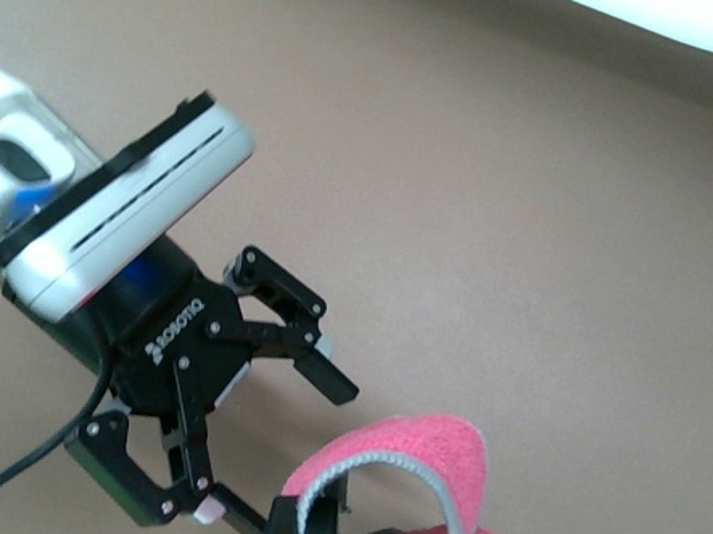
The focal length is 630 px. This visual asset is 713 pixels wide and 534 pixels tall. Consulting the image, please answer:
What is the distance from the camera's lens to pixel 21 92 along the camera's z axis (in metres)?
0.28

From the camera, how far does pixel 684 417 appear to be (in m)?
0.48

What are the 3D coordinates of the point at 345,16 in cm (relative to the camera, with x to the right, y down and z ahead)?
(-1.2, -26.6, 68.2)

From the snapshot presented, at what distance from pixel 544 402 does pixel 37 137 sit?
41.2cm

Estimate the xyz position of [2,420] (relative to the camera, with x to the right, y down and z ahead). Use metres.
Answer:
(-0.335, 0.145, 0.572)

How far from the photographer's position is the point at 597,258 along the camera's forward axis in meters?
0.54

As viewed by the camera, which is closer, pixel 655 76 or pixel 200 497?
pixel 200 497

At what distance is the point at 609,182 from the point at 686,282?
0.11 m

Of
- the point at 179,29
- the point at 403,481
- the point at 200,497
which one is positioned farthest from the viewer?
the point at 179,29

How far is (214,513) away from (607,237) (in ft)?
1.33

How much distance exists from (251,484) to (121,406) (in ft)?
0.84

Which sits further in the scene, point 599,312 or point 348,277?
point 348,277

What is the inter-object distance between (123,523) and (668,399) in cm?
46.4

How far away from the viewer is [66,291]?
0.25 metres

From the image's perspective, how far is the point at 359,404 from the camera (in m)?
0.53

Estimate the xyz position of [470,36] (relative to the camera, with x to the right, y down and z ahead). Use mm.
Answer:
(115, -233, 646)

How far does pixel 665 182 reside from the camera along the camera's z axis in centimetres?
55.5

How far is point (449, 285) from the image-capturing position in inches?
21.92

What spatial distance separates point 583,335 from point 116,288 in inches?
15.02

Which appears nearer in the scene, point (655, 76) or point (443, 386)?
point (443, 386)

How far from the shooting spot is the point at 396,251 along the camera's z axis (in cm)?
57.7

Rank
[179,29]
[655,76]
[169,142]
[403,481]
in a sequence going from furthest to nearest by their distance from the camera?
1. [179,29]
2. [655,76]
3. [403,481]
4. [169,142]

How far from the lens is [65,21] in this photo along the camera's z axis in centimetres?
75.9
